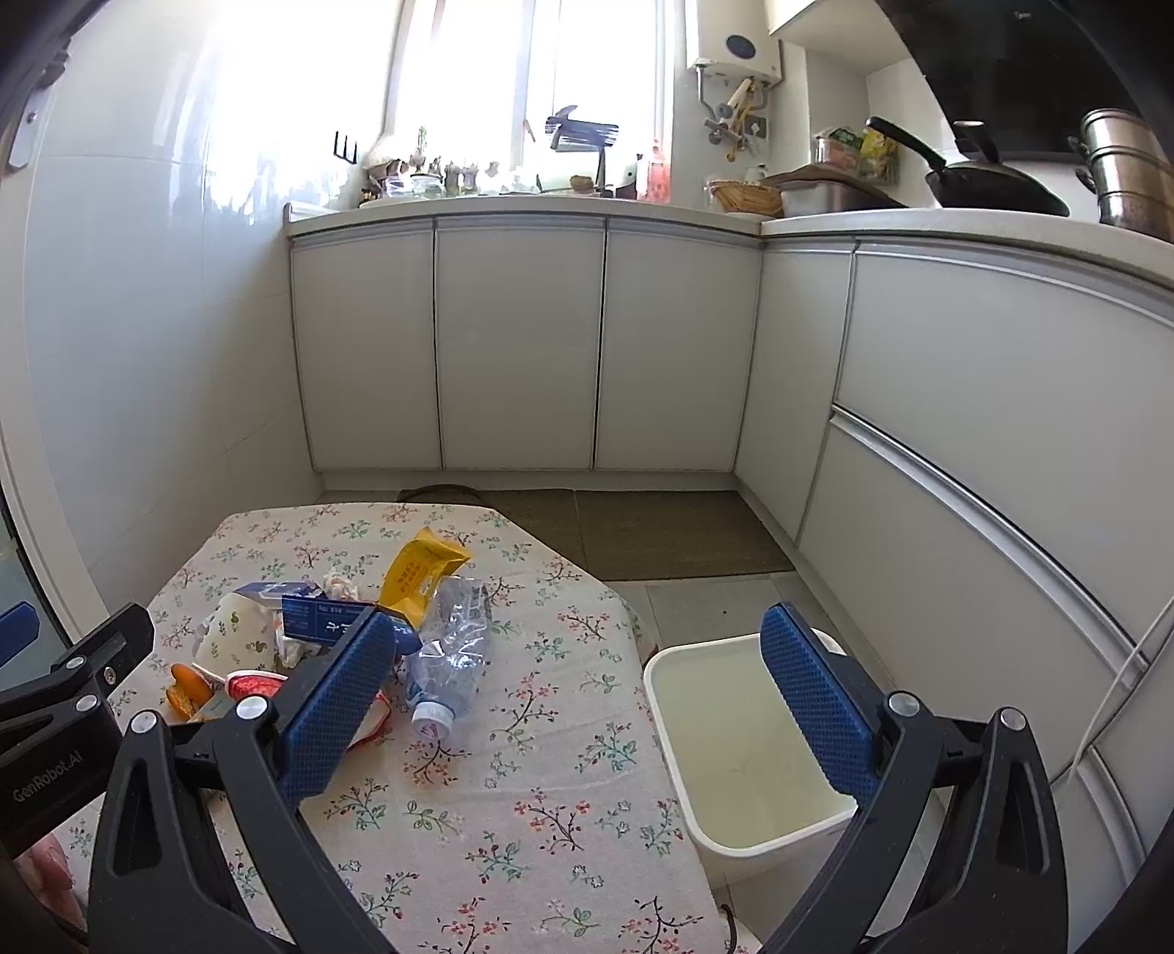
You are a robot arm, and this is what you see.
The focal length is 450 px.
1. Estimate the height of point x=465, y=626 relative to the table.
0.026 metres
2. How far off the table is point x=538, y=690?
0.000 metres
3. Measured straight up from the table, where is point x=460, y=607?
0.030 metres
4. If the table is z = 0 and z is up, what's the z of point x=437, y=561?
0.030 metres
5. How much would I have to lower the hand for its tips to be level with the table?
0.241 metres
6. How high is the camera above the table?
0.334 metres
